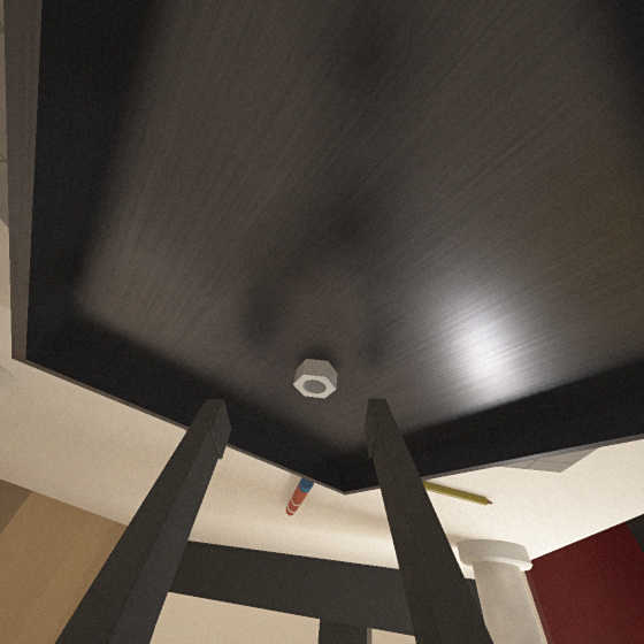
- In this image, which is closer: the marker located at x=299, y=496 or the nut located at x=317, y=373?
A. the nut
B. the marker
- A
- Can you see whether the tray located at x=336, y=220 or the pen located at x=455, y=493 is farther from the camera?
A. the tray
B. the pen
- B
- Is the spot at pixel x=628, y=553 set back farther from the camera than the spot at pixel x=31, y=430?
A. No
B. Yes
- B
